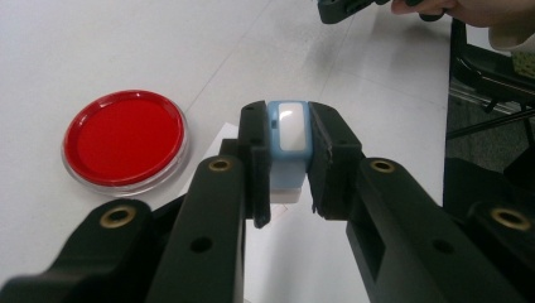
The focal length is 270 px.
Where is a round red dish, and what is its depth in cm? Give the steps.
Pixel: (125, 142)
Opposite edges: (63, 143), (186, 143)
Apparent size = 186 - 63 = 123 px
Actual size ≈ 7.6 cm
Distance = focal length · actual size / apparent size = 270 · 7.6 / 123 = 16.7 cm
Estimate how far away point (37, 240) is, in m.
0.157
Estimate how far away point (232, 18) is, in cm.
28.2
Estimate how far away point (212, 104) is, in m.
0.220
